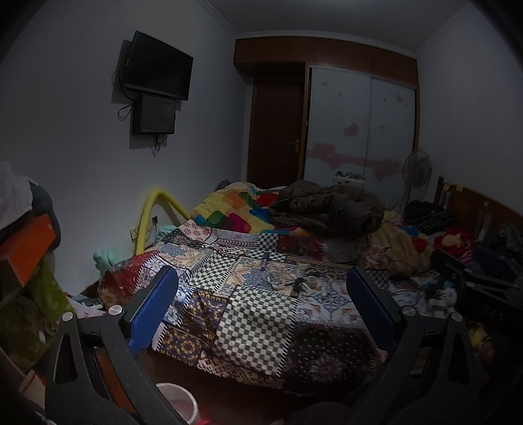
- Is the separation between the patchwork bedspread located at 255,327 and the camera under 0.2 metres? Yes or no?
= no
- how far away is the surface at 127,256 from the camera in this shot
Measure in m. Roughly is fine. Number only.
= 1.2
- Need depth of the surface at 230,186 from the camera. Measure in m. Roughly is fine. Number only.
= 1.3
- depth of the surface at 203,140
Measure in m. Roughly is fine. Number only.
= 2.0
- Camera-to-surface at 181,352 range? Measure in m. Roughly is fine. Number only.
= 0.4
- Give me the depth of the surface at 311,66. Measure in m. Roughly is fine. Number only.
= 2.0
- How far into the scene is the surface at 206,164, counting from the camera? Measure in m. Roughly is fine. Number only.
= 2.2
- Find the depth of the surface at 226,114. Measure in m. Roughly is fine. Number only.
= 2.4
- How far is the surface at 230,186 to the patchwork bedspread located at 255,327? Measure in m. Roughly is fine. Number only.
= 1.0
